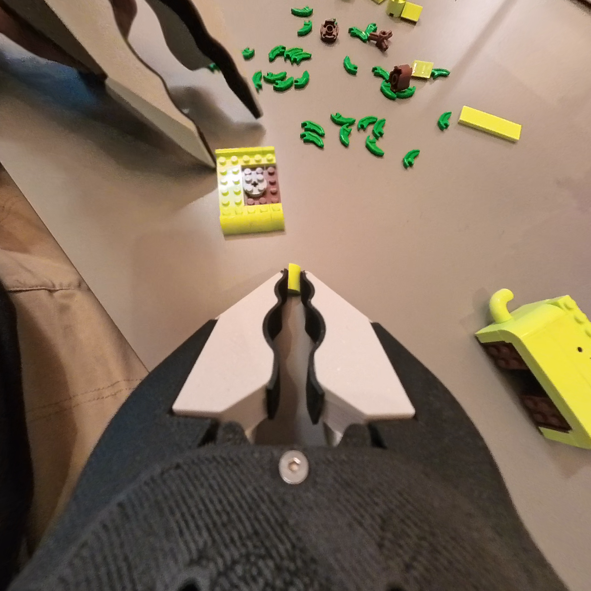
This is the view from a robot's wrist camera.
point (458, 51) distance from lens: 0.224 metres
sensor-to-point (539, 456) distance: 0.137 metres
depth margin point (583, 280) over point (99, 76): 0.044 metres
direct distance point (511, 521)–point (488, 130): 0.257 metres
